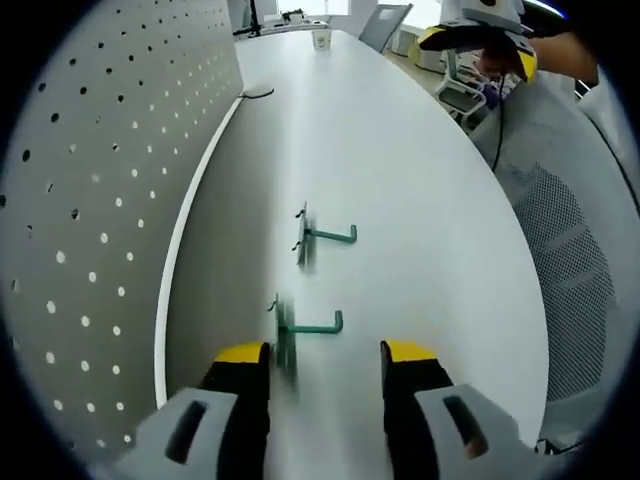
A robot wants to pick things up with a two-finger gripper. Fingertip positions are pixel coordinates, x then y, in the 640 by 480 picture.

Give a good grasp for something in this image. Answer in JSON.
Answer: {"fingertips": [[284, 233], [334, 236]]}

